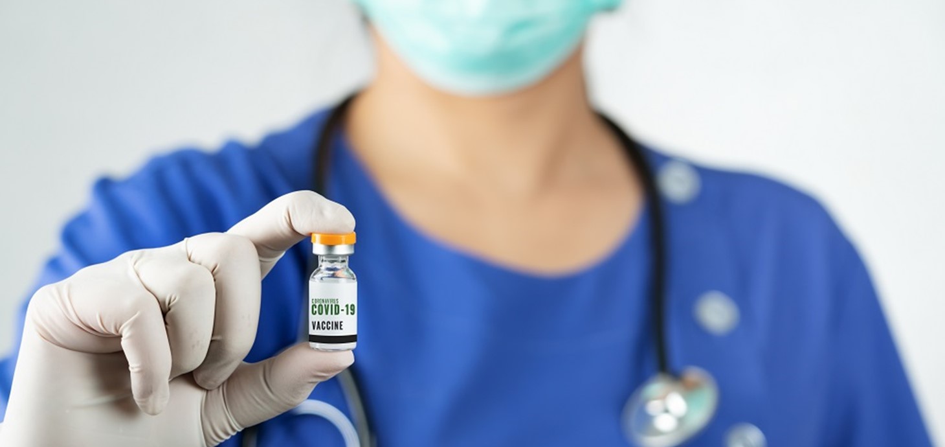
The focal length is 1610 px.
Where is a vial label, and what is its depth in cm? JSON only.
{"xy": [333, 312], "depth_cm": 52.9}
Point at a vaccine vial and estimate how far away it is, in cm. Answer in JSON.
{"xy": [333, 295], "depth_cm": 52.9}
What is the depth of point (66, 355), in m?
0.52
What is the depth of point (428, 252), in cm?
78.0
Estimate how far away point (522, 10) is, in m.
0.78
